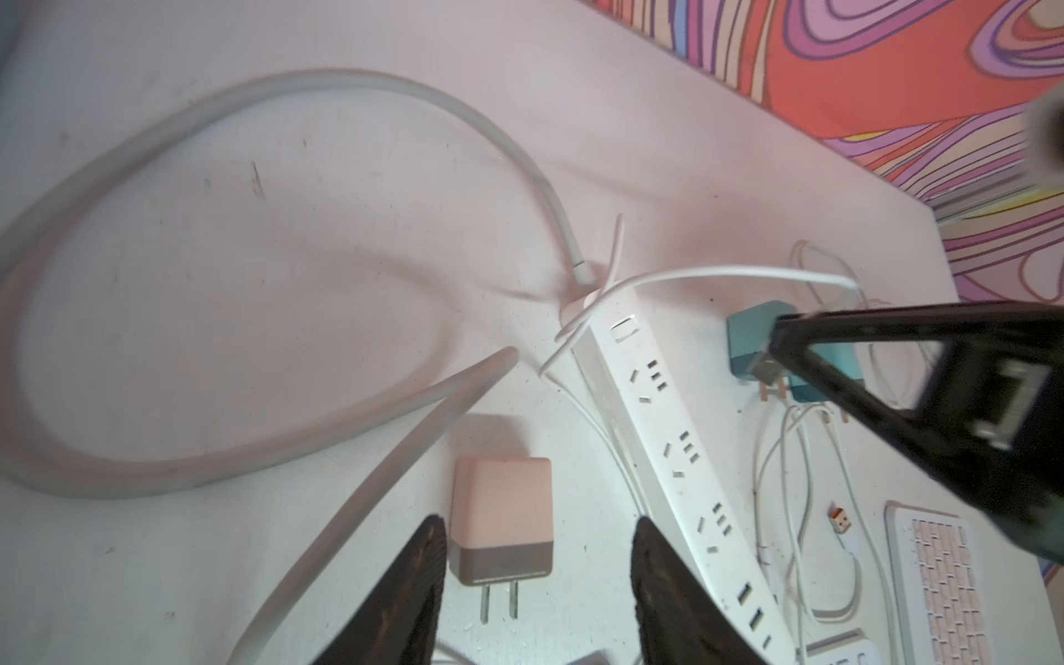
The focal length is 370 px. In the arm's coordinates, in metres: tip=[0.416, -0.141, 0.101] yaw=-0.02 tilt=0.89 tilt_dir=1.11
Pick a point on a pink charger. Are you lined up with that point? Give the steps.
Pink charger: pixel (500, 513)
Going straight down, the gripper lands at: (458, 505)
Gap right in the picture ≈ 0.016 m
Gap up in the picture ≈ -0.003 m
Picture right, in the arm's axes = (cos(yaw), sin(yaw)) = (cos(-0.02), sin(-0.02)) = (1.000, -0.020)
Picture up, in the arm's axes = (-sin(yaw), cos(yaw)) = (0.020, 1.000)
Move = gap right · picture right + gap up · picture up = 0.016 · (1.000, -0.020) + (-0.003) · (0.020, 1.000) = (0.016, -0.003) m
Goal = tip + move = (0.416, -0.141) + (0.016, -0.003) = (0.432, -0.144) m
Length of the move = √(0.016² + (-0.003)²) = 0.016 m
Lined up (within 0.02 m)? 0.016 < 0.02, so yes
